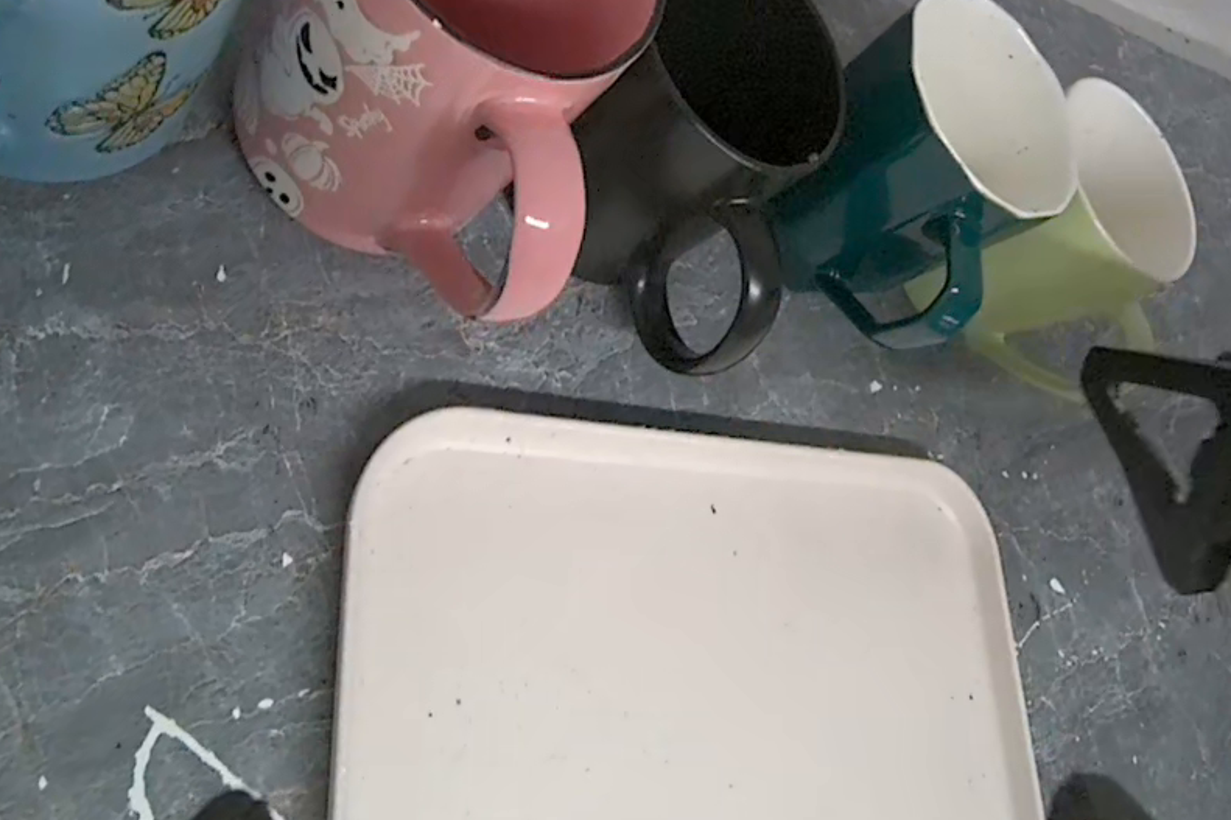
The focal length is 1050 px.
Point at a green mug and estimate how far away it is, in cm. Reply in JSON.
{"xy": [1108, 251], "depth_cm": 39.2}
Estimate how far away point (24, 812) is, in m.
0.239
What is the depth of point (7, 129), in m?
0.252
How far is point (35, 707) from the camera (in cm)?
24.7
